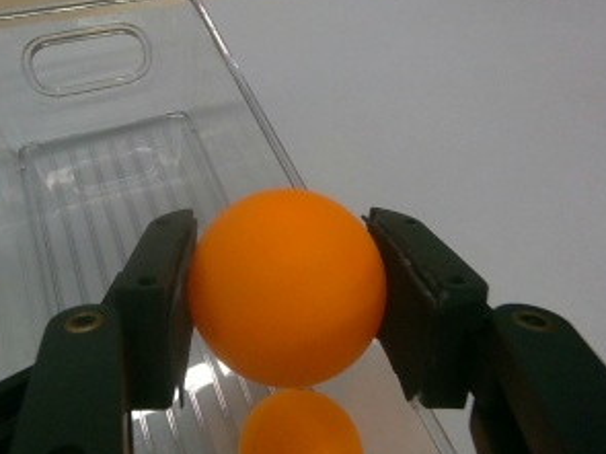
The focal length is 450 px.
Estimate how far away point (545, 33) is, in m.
0.326
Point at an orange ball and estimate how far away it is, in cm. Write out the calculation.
Position in the image: (300, 428)
Opposite edges: (243, 427), (354, 427)
Size in the image = 354 - 243 = 111 px
True size ≈ 3.6 cm
Depth = focal length × true size / size in the image = 450 × 3.6 / 111 = 14.6 cm
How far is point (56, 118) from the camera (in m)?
0.242
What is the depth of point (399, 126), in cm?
26.3
